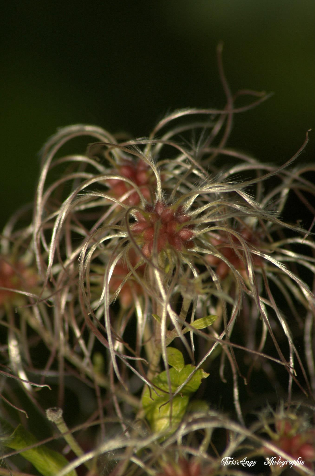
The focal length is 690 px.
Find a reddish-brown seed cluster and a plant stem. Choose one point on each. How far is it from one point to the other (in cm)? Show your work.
Reddish-brown seed cluster: at (163, 228), depth: about 10.3 cm
Plant stem: at (66, 432), depth: about 9.8 cm
Gap across the image: about 3.2 cm
Depth gap = 10.3 - 9.8 = 0.5 cm
Straight-line distance = sqrt(gap across the image^2 + depth gap^2) = sqrt(3.2^2 + 0.5^2) = 3.2 cm
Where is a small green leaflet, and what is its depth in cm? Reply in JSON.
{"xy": [162, 401], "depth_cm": 10.4}
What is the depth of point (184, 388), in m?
0.10
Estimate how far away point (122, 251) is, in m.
0.10
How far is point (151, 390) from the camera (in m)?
0.10
